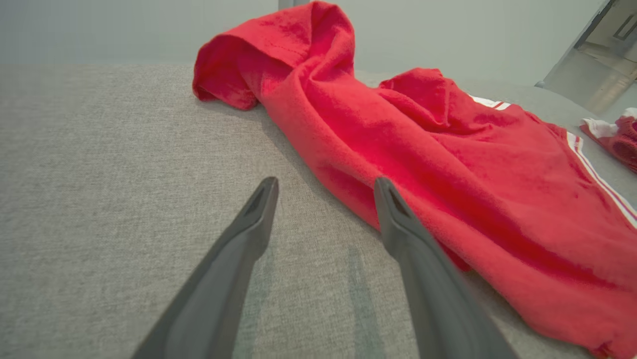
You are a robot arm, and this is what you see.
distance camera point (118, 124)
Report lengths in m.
0.176 metres
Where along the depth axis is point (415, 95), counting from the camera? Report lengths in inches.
8.8 inches
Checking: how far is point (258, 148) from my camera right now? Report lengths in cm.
18.1 centimetres
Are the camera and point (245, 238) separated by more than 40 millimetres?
yes
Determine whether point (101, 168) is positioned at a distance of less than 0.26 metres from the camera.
yes
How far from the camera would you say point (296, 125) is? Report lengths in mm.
154 millimetres
